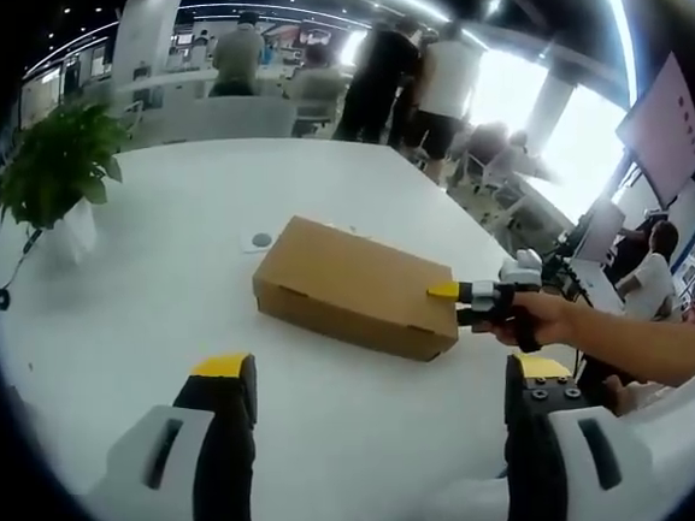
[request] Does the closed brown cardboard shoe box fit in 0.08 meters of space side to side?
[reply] nope
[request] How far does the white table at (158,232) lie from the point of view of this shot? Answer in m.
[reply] 0.393 meters
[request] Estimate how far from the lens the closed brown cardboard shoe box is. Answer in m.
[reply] 0.353 meters
